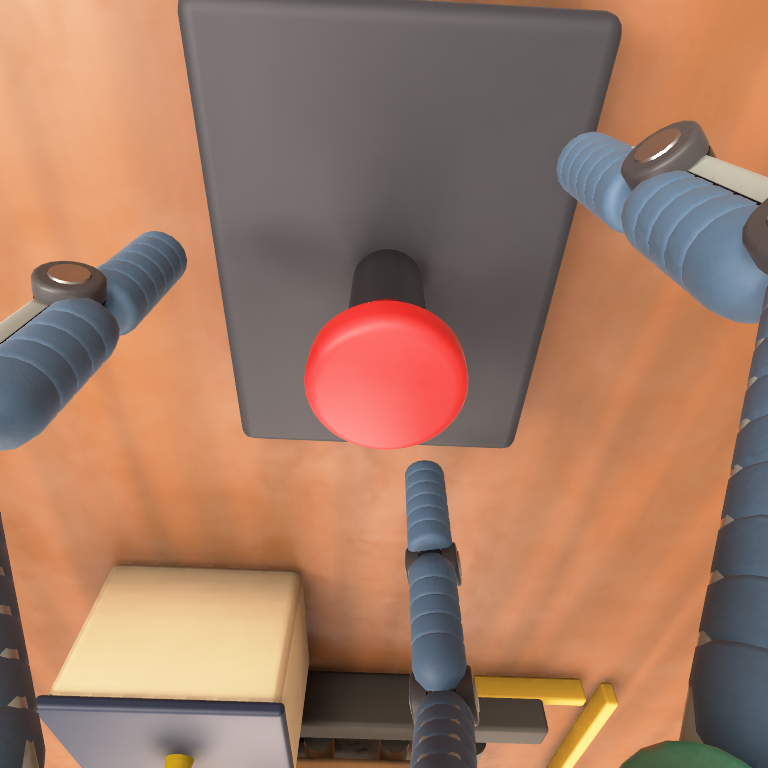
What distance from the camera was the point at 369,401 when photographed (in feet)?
0.438

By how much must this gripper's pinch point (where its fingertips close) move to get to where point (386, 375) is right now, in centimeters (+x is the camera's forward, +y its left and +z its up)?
(-3.7, 0.1, -1.9)

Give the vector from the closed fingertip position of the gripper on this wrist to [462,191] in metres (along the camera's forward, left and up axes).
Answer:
(0.004, -0.025, 0.043)

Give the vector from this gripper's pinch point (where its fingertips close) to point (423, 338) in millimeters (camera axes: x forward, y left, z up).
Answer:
(-43, -8, -10)

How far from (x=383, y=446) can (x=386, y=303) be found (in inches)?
1.64

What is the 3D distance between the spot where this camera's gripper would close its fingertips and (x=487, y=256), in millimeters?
47

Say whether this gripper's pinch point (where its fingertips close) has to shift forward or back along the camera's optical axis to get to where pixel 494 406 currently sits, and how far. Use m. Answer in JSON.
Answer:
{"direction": "forward", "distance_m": 0.057}

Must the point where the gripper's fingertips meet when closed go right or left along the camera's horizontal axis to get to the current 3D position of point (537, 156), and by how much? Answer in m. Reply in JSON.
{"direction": "right", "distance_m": 0.049}

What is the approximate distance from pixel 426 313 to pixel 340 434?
0.136 feet

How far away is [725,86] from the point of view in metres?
0.189

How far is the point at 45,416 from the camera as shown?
0.093m

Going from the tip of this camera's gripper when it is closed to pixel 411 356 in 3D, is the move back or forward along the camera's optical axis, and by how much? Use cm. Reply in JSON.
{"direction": "back", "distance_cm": 4.0}

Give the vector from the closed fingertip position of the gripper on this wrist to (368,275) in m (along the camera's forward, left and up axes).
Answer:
(0.001, 0.006, 0.015)

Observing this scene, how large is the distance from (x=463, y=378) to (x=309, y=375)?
40mm

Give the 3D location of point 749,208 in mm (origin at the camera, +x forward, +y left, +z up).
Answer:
(73, -53, 26)

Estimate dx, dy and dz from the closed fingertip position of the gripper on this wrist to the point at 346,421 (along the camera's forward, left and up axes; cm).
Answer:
(-2.8, 1.1, -3.2)

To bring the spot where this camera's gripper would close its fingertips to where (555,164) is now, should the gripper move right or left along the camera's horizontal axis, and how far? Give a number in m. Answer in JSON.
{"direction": "right", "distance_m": 0.055}

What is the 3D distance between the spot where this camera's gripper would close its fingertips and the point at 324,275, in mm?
37

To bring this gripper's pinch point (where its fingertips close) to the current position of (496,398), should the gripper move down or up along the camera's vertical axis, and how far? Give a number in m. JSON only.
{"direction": "down", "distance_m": 0.028}

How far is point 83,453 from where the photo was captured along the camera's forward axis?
0.304 metres
